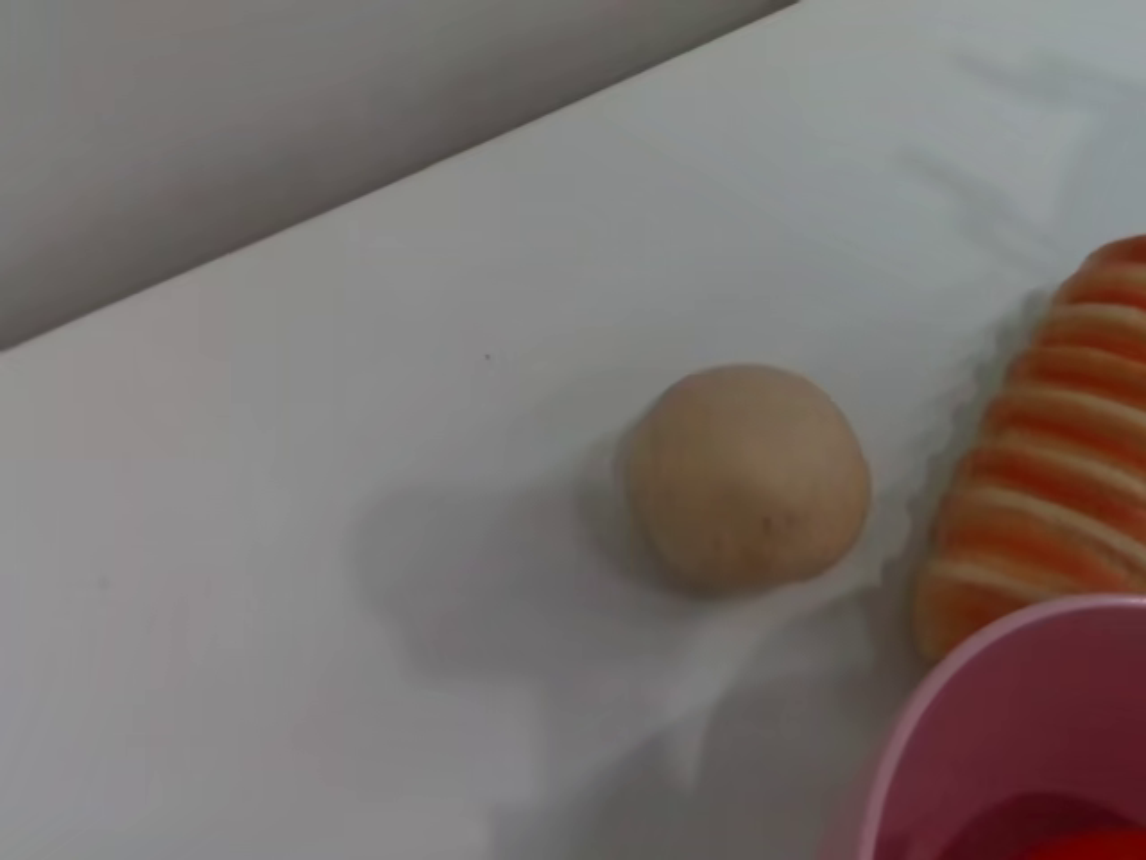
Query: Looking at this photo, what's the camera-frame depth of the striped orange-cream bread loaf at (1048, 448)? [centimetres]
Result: It's roughly 27 centimetres from the lens.
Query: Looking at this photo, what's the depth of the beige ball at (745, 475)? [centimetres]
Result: It's roughly 27 centimetres from the lens.
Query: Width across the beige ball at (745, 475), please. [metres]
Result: I'd say 0.06 metres.
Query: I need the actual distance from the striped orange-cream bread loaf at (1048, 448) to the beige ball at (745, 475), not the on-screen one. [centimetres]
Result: Looks like 8 centimetres.
